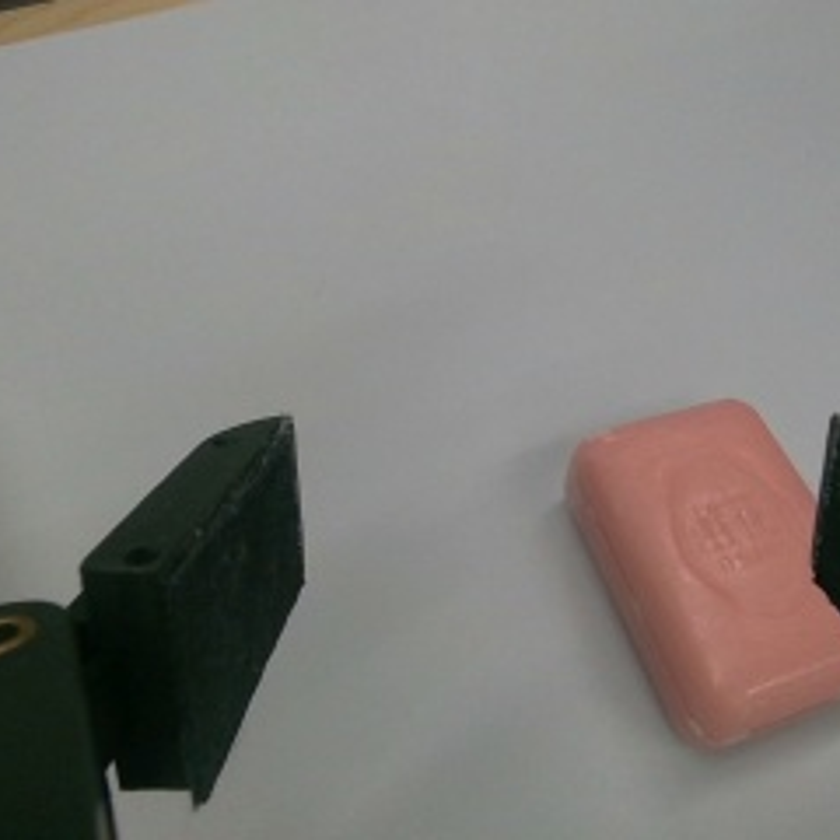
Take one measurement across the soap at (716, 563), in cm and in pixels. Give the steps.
Physical size: about 7.6 cm
Endpoints: (652, 417), (785, 721)
Apparent size = sqrt((785 - 652)^2 + (721 - 417)^2) = 332 px
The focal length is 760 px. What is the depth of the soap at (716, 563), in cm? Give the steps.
Distance = focal length * physical size / apparent size = 760 * 7.6 / 332 = 17.4 cm
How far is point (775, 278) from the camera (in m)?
0.27
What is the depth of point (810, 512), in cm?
18.4
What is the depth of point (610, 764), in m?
0.17
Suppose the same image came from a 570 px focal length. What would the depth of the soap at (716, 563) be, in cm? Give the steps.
Distance = focal length * physical size / apparent size = 570 * 7.6 / 332 = 13.0 cm
